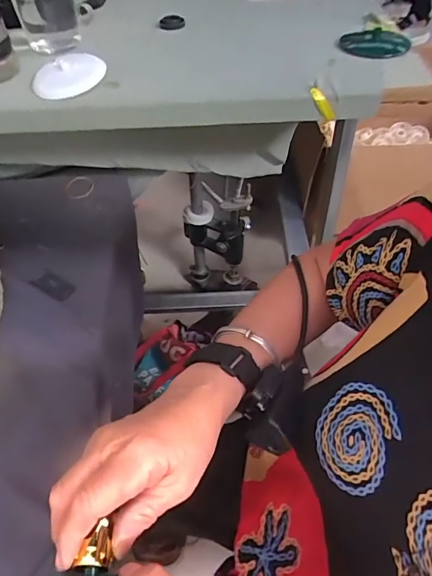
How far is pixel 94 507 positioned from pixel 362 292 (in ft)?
0.814

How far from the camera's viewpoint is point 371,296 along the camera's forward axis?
0.337 m

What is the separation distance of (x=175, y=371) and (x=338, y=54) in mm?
579

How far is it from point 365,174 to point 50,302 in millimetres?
797

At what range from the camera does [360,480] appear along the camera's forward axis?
0.260 m

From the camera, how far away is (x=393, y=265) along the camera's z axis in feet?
1.012

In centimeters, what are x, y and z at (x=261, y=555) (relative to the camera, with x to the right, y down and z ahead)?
(3.5, 20.9, 32.9)

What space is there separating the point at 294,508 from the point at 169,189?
3.644 ft

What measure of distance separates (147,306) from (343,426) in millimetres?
645

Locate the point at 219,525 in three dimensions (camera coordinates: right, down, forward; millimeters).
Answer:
(3, 256, 453)

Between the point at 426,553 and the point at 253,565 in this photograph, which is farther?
the point at 253,565

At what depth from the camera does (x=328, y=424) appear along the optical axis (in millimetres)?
295

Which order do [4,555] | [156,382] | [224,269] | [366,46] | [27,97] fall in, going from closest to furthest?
[4,555] < [27,97] < [366,46] < [156,382] < [224,269]

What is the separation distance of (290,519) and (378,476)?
113 millimetres

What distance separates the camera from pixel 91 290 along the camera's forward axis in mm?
504

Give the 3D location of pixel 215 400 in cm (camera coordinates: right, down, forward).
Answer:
(-0.1, 8.2, 30.7)

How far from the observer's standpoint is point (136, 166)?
62.7 cm

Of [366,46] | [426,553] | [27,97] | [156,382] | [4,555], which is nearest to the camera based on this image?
[426,553]

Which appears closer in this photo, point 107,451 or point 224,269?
point 107,451

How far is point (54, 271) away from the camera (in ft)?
1.699

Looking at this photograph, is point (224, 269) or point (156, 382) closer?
point (156, 382)

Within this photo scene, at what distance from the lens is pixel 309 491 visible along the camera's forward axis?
32.4cm

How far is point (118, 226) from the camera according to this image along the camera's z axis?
604 millimetres
